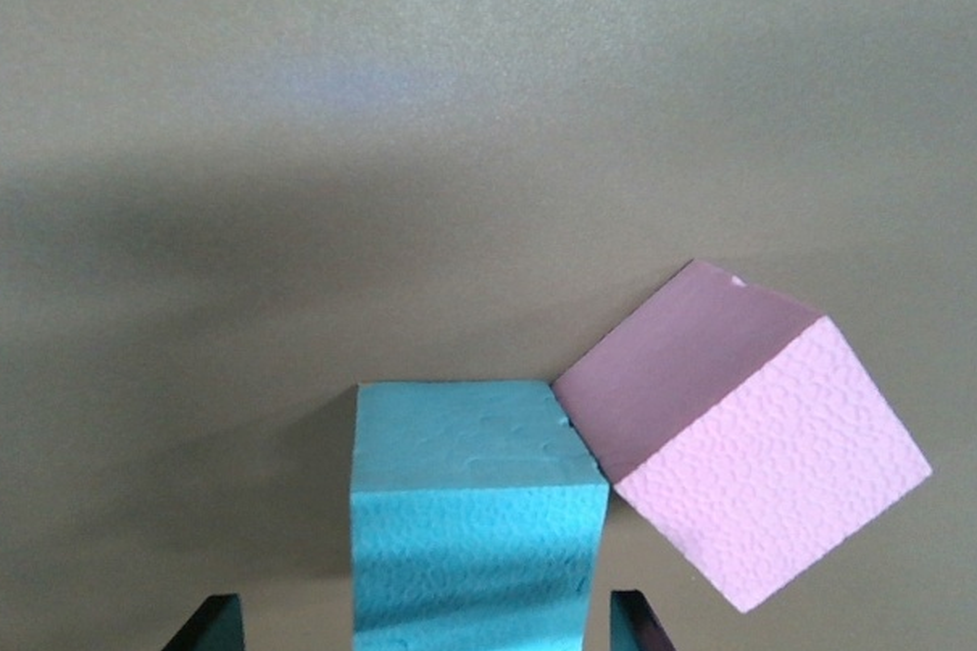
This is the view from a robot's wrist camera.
Would sliding the pink cube seen at (726, 408) a little rightward in the image bring it nearer to the light blue block seen at (478, 489)?
no
Does moving the pink cube seen at (726, 408) leftward, as the camera sees it, eat into the gap between it and the light blue block seen at (478, 489)?
yes
